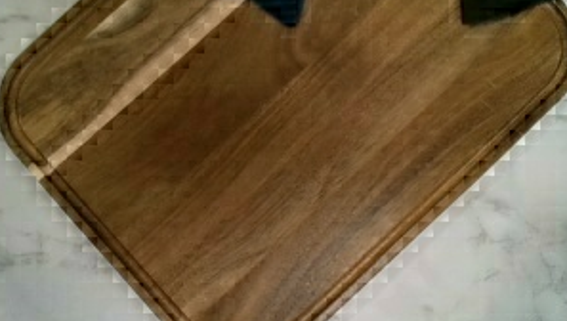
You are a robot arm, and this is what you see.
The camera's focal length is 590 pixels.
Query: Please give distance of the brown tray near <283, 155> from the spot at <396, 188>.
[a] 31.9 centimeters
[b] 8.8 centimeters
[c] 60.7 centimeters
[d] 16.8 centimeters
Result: [b]
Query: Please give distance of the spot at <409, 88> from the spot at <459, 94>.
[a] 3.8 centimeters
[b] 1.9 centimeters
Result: [a]
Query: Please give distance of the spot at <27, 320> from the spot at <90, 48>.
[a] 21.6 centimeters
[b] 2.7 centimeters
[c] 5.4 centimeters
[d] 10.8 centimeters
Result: [a]
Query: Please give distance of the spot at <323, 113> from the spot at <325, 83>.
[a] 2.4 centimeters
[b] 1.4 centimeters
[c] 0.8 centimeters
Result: [a]
